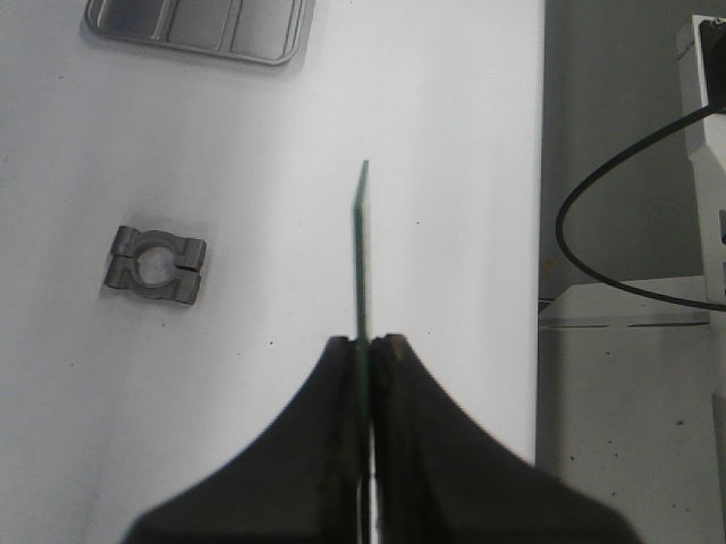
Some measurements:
what depth is the spot at (406, 206) at
A. 37 cm
B. 10 cm
C. 70 cm
D. 19 cm
-> A
Of the spot at (151, 477) and the spot at (359, 237), which sits deeper in the scene?
A. the spot at (359, 237)
B. the spot at (151, 477)
-> B
I'd like to know the distance between the spot at (280, 237) and the spot at (479, 342).
A. 62 cm
B. 129 cm
C. 14 cm
D. 29 cm
-> C
